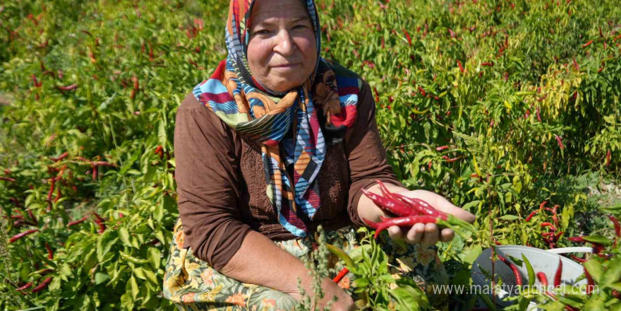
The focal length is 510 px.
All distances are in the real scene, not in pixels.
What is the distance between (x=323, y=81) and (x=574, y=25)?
9.89 ft

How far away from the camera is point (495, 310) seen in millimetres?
1761

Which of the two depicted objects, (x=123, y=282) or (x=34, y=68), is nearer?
(x=123, y=282)

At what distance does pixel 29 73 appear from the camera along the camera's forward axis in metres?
4.23

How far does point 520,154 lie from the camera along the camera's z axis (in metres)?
2.67

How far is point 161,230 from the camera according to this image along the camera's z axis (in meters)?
2.43

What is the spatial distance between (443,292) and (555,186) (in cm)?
137

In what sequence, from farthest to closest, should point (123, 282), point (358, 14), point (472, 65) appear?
point (358, 14), point (472, 65), point (123, 282)

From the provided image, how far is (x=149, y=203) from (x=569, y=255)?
1.98 m

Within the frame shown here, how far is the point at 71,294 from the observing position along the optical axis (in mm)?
2246

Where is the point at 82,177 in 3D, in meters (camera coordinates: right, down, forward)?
(-1.54, 0.15, 3.45)

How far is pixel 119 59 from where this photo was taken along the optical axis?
473cm

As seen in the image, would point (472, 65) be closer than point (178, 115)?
No

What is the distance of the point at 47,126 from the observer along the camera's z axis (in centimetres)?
372

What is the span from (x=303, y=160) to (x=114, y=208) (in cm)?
147

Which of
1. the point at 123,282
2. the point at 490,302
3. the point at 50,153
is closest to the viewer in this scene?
the point at 490,302

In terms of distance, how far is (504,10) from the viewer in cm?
483

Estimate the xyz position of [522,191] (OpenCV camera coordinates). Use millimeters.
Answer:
(1100, 185, 2637)

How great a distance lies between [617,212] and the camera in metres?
1.35

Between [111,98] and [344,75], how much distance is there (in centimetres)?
167

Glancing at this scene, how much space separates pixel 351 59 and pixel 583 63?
5.25ft

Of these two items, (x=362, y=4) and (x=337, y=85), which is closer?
(x=337, y=85)

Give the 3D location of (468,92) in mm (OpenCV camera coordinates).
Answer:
(854, -337, 2740)
